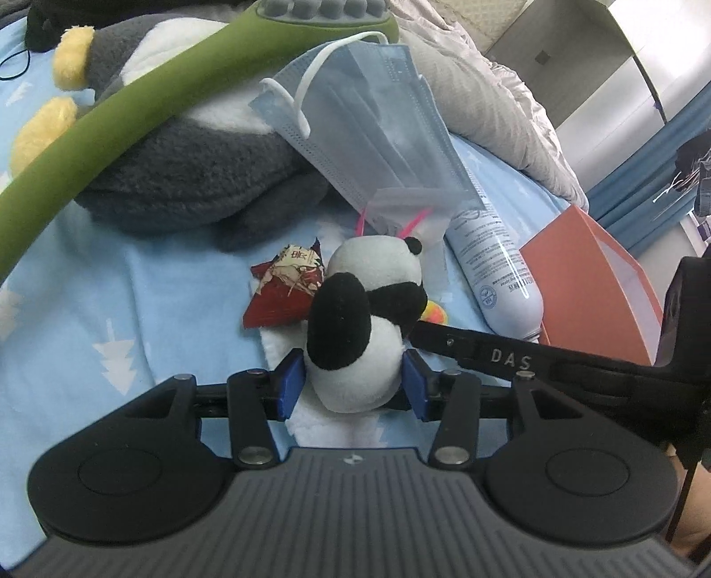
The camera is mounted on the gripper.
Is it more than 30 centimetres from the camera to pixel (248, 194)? no
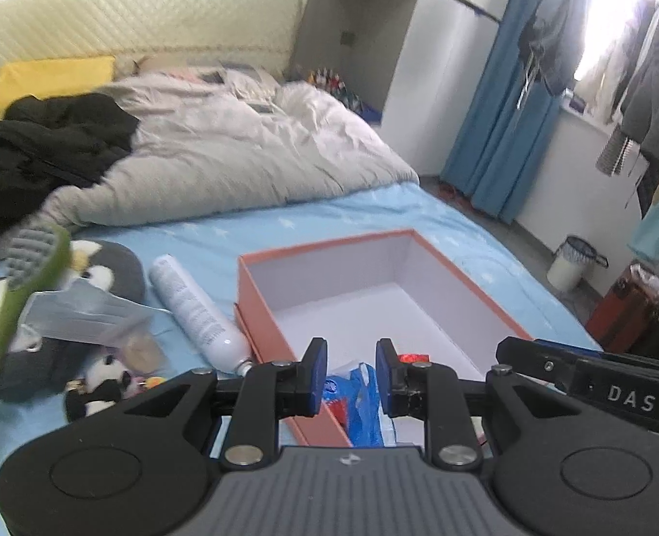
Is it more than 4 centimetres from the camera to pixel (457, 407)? yes
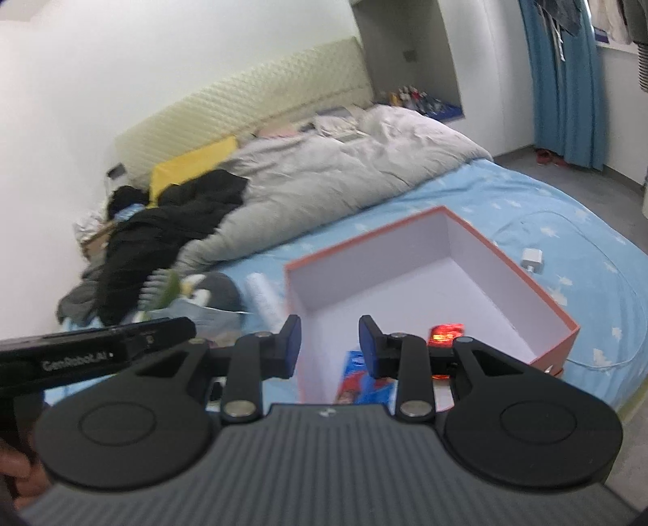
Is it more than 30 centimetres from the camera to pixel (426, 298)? yes
